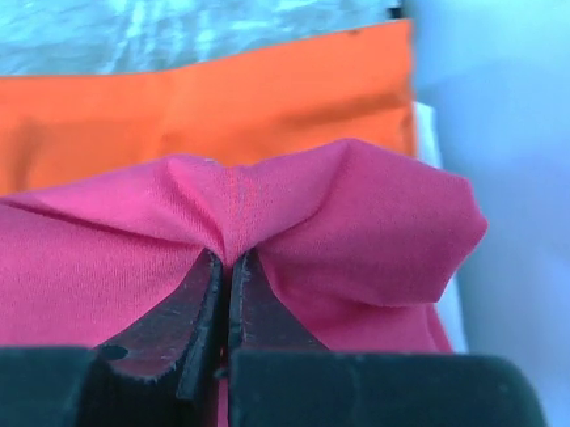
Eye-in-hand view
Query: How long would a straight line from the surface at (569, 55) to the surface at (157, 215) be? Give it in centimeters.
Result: 20.9 centimeters.
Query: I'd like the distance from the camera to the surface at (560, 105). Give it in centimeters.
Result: 25.1 centimeters.
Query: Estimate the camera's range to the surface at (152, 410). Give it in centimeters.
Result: 4.8 centimeters.
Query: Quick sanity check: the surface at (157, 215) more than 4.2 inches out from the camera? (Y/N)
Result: Y.
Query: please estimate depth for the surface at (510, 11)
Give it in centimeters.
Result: 27.8 centimeters.
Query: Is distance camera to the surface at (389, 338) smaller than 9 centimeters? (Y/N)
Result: N.
